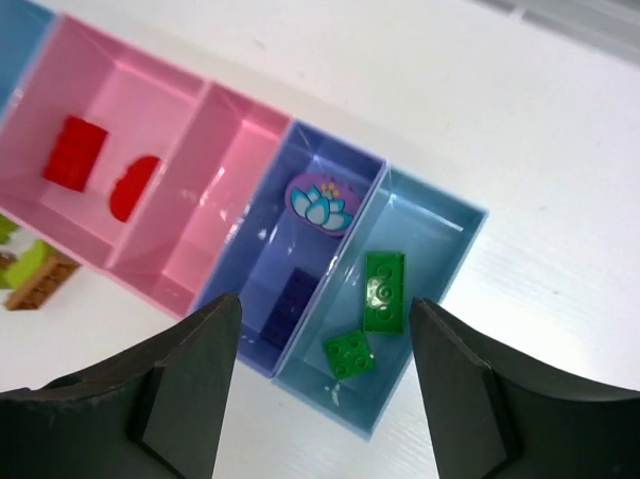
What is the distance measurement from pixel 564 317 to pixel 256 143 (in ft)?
0.961

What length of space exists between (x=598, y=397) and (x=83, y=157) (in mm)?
429

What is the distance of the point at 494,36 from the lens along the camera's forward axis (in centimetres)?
35.6

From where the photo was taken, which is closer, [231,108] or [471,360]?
[471,360]

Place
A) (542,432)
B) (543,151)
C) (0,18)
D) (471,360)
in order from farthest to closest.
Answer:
1. (0,18)
2. (543,151)
3. (471,360)
4. (542,432)

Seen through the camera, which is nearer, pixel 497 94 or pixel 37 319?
pixel 497 94

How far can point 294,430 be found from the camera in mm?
341

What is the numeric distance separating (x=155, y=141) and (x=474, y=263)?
0.307 meters

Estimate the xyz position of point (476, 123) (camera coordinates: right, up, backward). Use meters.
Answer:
(0.131, 0.098, -0.349)

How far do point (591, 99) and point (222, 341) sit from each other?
0.359 m

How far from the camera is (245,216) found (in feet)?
0.987

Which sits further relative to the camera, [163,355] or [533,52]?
[533,52]

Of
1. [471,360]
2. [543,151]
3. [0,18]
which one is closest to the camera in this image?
[471,360]

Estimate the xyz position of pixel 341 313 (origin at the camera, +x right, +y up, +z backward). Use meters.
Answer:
(0.018, -0.061, -0.344)

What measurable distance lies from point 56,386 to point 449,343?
0.269ft

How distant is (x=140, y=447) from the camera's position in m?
0.072

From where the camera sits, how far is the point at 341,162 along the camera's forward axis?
1.124 feet

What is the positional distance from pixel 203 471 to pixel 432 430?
0.064 m

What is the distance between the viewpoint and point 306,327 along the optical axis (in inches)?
11.38

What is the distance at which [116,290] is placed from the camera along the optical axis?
1.266 feet

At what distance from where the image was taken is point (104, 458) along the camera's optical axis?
0.201 feet

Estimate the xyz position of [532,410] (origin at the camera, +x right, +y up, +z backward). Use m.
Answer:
(0.031, -0.025, -0.060)

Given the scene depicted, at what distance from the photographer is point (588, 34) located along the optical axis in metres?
0.346
